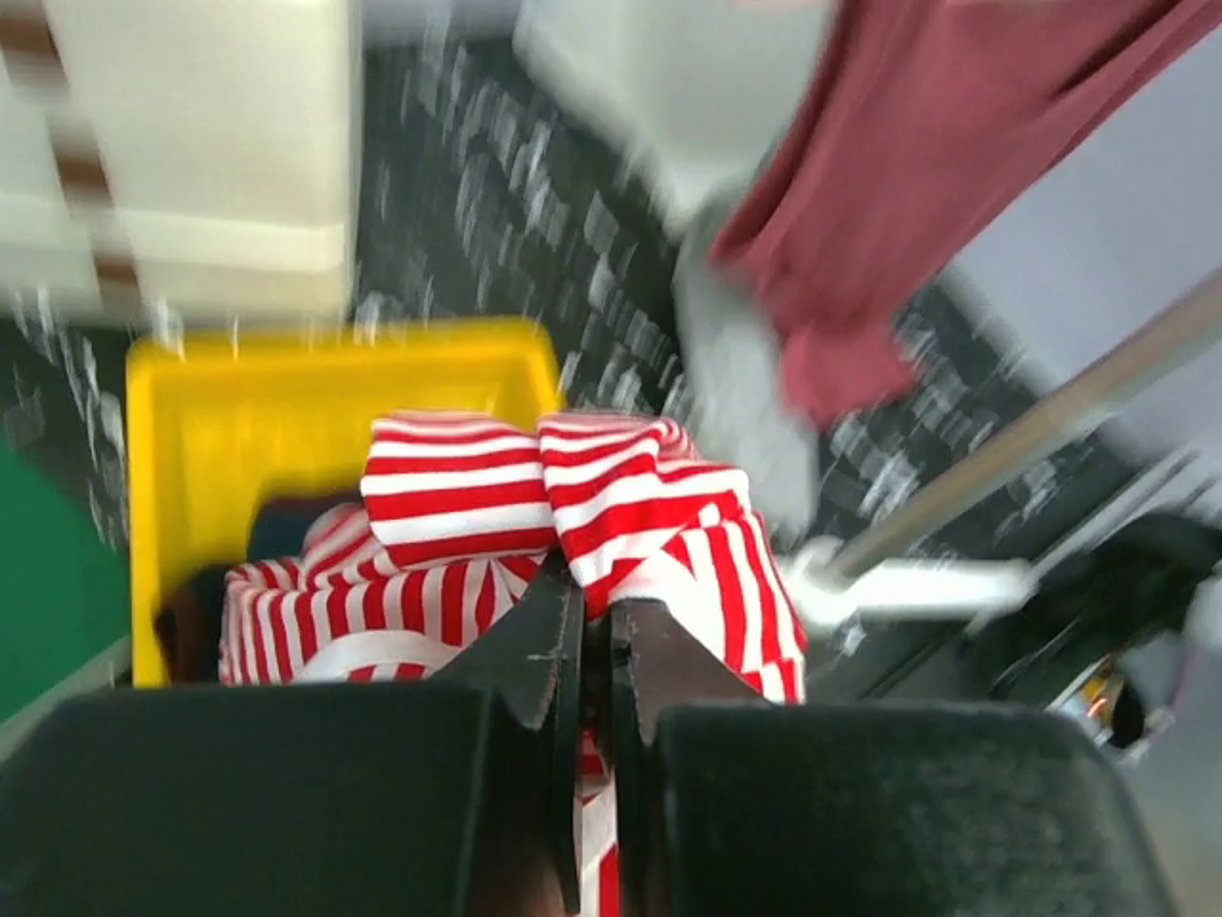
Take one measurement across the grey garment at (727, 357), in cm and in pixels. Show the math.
Real size ≈ 27.5 cm
Edges: (687, 235), (790, 543)
Size in the image = √((790 − 687)² + (543 − 235)²) = 325 px
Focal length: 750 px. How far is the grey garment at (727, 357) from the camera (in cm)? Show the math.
Depth = focal length × real size / size in the image = 750 × 27.5 / 325 = 63.5 cm
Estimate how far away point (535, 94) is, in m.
0.74
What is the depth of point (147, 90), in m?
0.36
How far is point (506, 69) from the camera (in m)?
0.75
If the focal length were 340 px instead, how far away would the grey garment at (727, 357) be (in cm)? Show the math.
Depth = focal length × real size / size in the image = 340 × 27.5 / 325 = 28.8 cm
